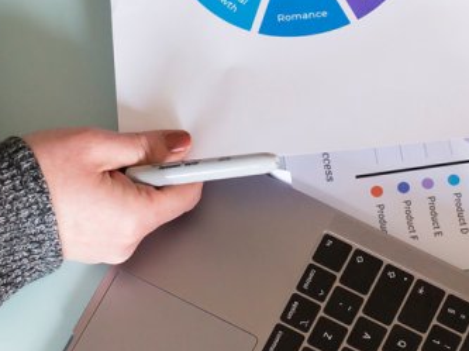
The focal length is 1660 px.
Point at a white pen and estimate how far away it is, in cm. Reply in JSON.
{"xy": [204, 169], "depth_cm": 70.5}
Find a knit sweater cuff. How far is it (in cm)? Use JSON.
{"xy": [4, 219], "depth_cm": 70.2}
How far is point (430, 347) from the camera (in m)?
0.70
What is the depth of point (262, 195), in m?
0.73
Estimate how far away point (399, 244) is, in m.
0.71
